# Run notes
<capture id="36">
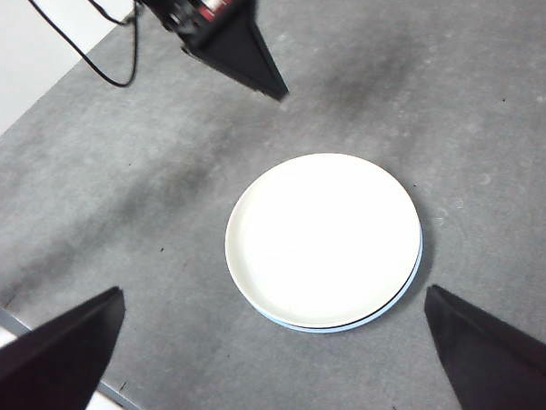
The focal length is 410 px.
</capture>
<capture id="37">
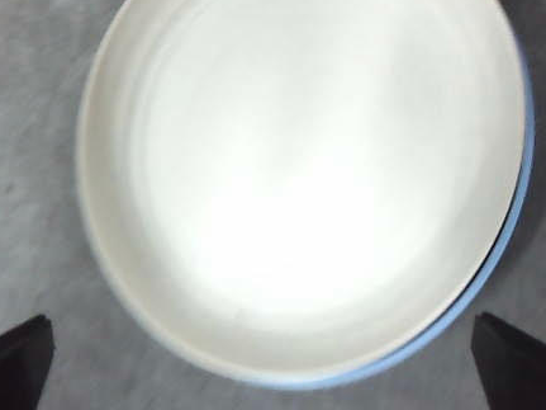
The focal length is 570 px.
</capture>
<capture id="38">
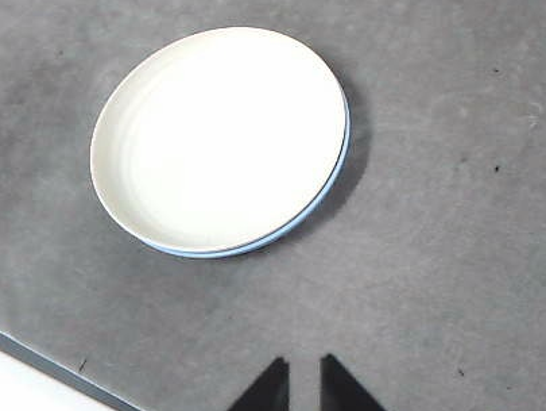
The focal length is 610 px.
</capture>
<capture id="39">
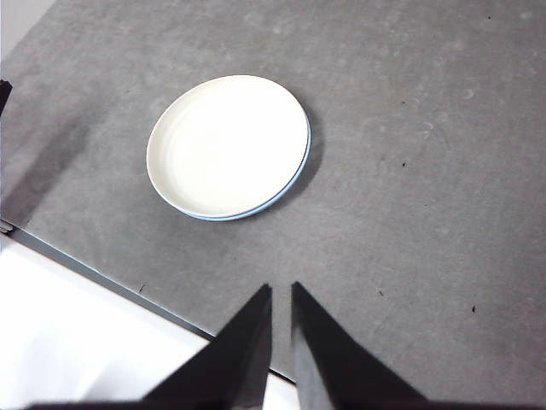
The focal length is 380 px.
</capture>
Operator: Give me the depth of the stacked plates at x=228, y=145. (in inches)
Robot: 19.2 inches
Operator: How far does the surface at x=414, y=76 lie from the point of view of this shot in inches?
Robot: 18.8 inches
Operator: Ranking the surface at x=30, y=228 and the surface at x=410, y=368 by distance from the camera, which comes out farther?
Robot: the surface at x=30, y=228
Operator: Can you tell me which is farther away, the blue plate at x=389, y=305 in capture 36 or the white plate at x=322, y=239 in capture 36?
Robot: the white plate
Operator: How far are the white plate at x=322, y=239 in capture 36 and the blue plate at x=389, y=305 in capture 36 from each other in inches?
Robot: 4.1 inches
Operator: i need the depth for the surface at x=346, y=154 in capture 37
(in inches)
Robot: 10.2 inches
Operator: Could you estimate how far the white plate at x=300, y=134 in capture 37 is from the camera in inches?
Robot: 10.5 inches
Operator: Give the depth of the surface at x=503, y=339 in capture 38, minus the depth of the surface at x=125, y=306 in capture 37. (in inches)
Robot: 2.3 inches
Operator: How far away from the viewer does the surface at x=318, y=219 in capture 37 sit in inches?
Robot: 10.3 inches
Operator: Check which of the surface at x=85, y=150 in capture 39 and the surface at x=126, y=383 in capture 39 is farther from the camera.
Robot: the surface at x=85, y=150 in capture 39
